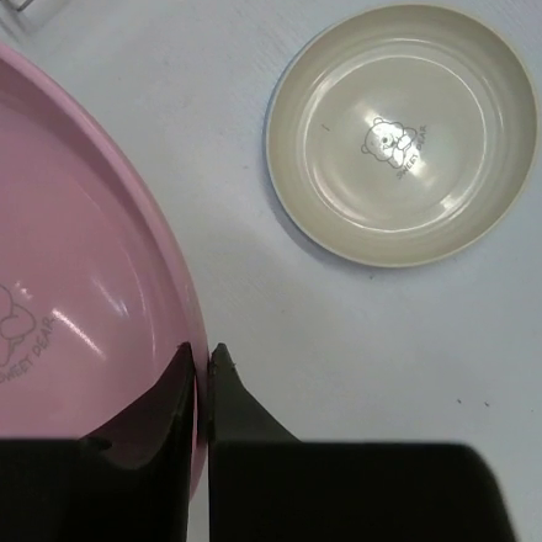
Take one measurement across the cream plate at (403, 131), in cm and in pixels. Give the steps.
Actual size ≈ 19.9 cm
Edges: (275, 186), (530, 84)
Size in pixels = √((530 - 275)² + (186 - 84)²) = 275 px
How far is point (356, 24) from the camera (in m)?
0.377
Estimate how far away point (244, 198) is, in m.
0.419
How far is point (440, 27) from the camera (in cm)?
36.7
